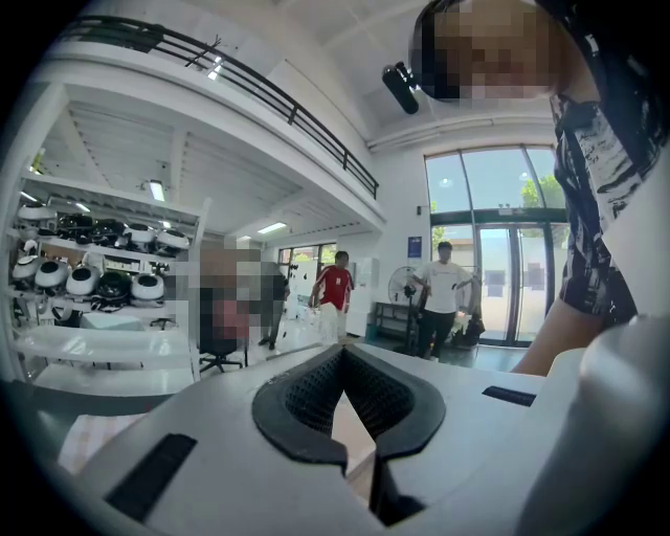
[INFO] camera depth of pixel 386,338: 334.4 centimeters
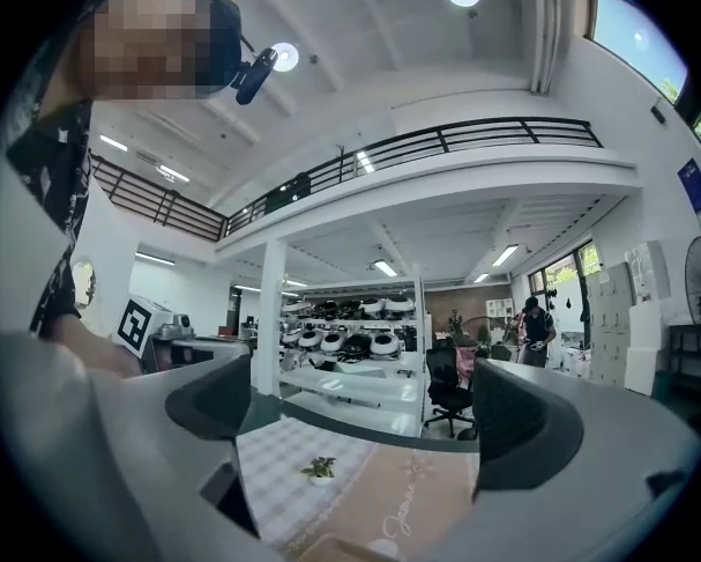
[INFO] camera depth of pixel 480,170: 141.8 centimeters
